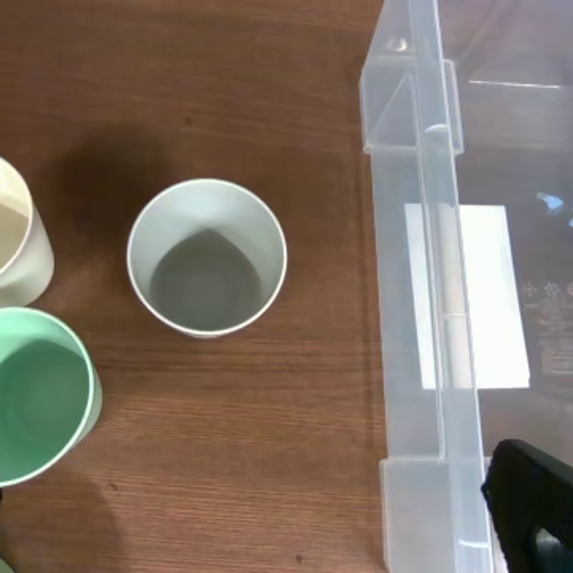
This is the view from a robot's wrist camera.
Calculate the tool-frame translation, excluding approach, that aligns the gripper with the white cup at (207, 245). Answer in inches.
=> Go 0.9 inches left and 1.8 inches down.
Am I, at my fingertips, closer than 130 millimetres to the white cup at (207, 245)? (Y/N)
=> N
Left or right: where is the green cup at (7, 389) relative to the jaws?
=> Easy: left.
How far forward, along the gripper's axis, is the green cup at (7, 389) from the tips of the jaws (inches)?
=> Approx. 6.7 inches.
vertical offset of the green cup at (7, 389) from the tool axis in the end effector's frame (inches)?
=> Move the gripper 4.4 inches down.
